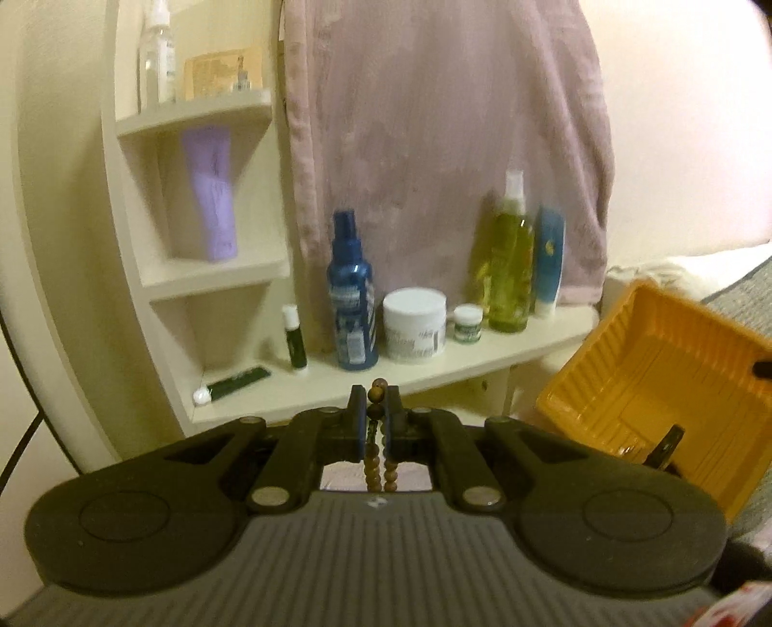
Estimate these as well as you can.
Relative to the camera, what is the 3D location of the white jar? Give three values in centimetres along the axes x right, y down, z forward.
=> 3.5, 2.4, 32.9
